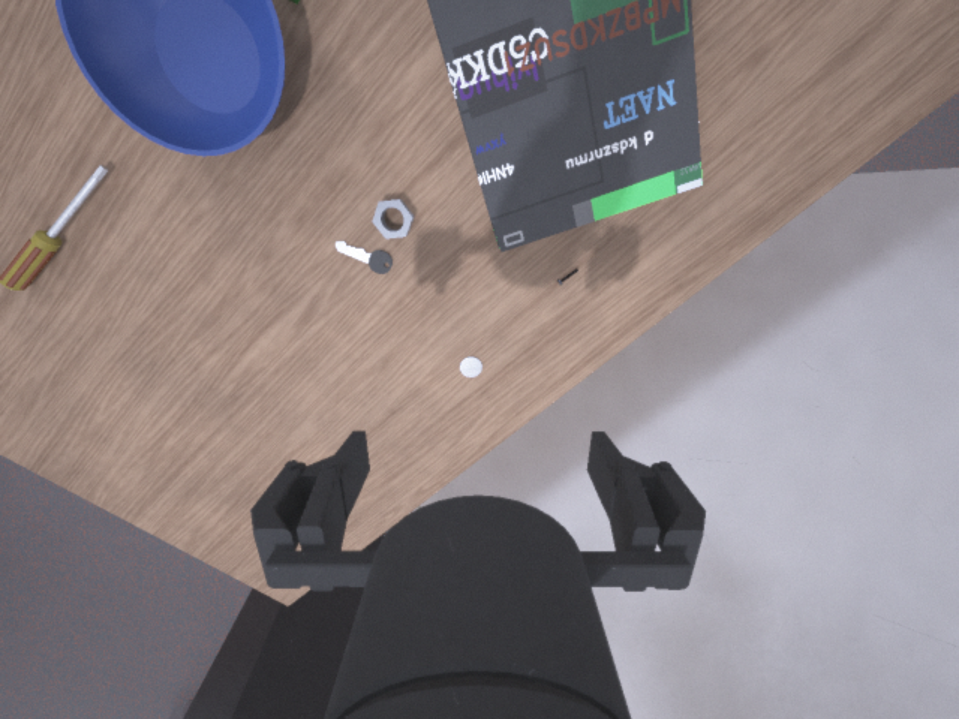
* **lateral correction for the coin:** left: 7 mm
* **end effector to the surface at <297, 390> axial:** 155 mm
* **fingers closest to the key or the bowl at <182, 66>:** the key
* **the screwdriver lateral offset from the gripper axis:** left: 311 mm
